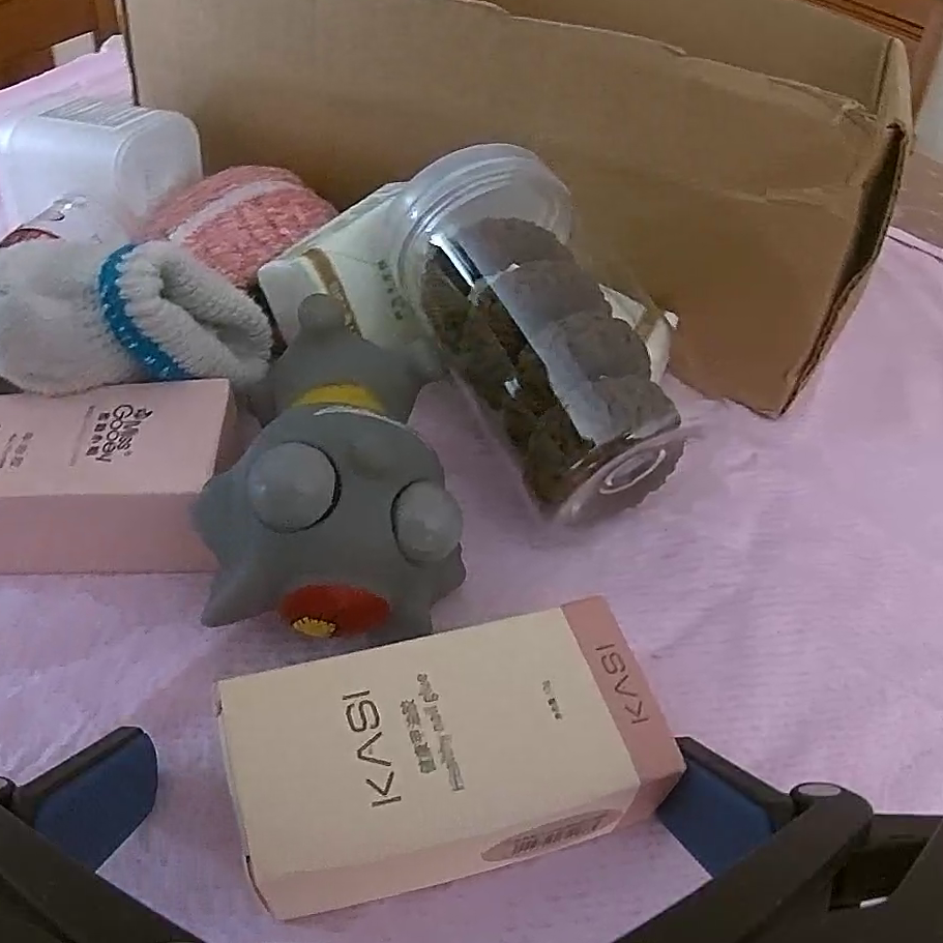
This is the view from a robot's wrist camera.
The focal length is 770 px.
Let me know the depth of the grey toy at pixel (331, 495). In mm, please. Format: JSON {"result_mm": 142}
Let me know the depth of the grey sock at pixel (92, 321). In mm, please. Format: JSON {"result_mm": 159}
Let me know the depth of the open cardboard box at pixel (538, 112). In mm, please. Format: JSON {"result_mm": 187}
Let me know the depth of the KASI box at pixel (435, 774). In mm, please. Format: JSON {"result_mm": 126}
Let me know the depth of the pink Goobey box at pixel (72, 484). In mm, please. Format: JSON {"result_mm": 159}
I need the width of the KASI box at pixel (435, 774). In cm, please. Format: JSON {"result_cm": 4.4}
